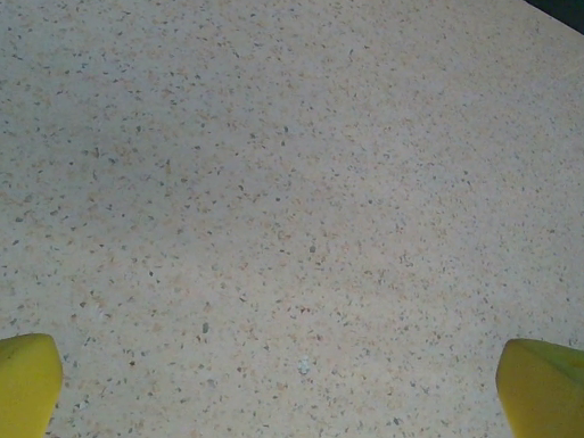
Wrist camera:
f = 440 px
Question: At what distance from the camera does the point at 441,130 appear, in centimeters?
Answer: Depth: 37.9 cm.

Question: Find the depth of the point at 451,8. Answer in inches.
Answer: 17.2 in or so.

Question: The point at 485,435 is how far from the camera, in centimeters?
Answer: 31.4 cm.

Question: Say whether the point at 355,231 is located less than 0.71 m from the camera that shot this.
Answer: Yes.

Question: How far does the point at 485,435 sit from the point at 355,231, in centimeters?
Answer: Close to 16.5 cm.

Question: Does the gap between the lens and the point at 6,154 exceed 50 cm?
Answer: No.

